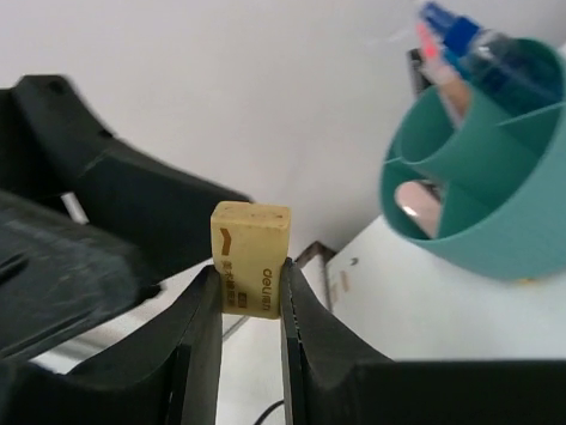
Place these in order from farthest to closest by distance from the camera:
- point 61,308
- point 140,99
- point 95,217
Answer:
1. point 140,99
2. point 95,217
3. point 61,308

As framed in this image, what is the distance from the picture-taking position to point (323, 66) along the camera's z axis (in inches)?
17.66

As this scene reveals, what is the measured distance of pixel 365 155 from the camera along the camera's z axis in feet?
1.681

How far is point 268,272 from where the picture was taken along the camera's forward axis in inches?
5.44

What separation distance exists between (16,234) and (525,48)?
0.305 meters

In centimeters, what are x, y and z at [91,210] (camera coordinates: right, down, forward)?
(-7.7, -0.1, 18.8)

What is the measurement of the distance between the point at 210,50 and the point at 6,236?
0.360 metres

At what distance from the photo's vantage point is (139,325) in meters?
0.699

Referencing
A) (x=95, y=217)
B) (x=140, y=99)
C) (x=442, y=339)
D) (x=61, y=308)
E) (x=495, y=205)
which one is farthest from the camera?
(x=140, y=99)

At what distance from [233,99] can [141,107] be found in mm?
95

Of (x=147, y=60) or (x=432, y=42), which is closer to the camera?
(x=432, y=42)

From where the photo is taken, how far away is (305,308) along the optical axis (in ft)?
0.336

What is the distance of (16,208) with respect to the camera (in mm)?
116

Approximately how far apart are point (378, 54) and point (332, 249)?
0.252m

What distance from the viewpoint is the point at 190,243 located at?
0.171 m

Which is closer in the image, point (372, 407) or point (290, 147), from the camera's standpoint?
point (372, 407)

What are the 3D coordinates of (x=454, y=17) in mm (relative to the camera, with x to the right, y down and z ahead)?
(110, -125, 305)

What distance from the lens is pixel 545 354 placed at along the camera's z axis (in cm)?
30.1

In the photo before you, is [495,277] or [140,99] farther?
[140,99]

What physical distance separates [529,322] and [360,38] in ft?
0.899

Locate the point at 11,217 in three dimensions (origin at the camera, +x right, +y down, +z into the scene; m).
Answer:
(-0.067, 0.001, 0.114)

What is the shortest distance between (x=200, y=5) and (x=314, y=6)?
100 millimetres

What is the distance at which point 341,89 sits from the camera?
0.464 m
